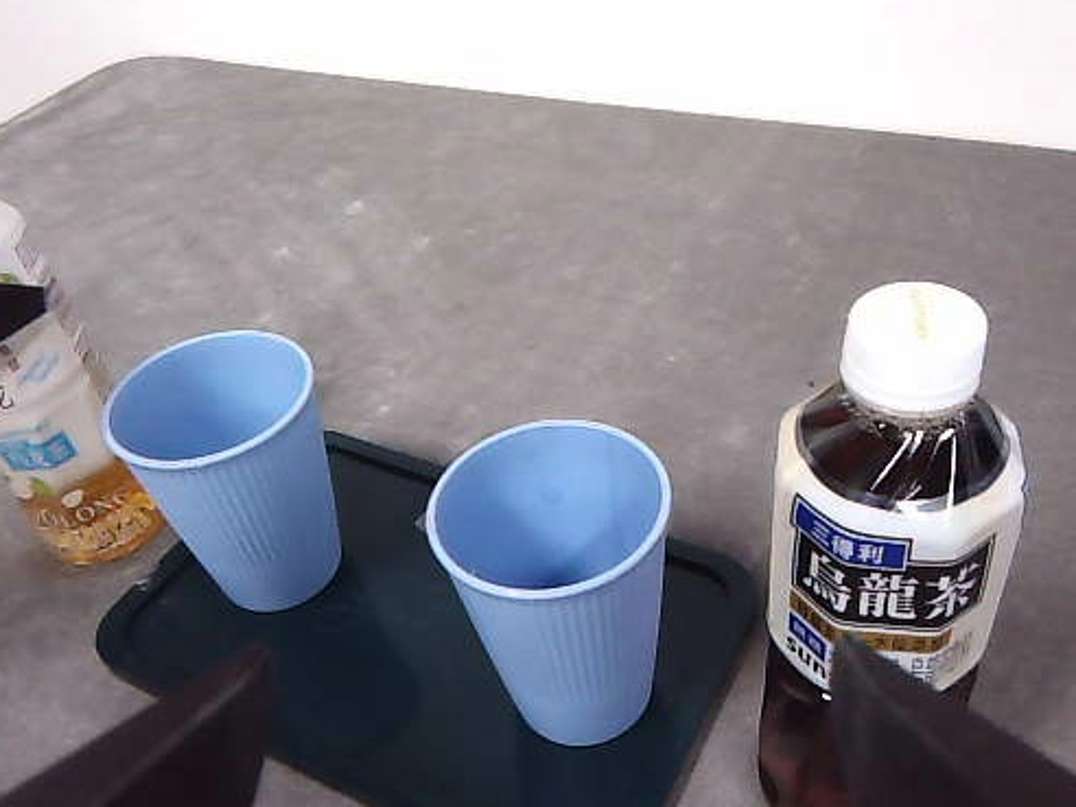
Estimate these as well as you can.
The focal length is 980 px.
The estimated length of the blue cup @ (215, 427) is 12 centimeters.
In terms of distance to the camera, between the tray and the bottle @ (899, 471) the larger belongs to the tray.
The blue cup @ (215, 427) measures 7 centimeters across.
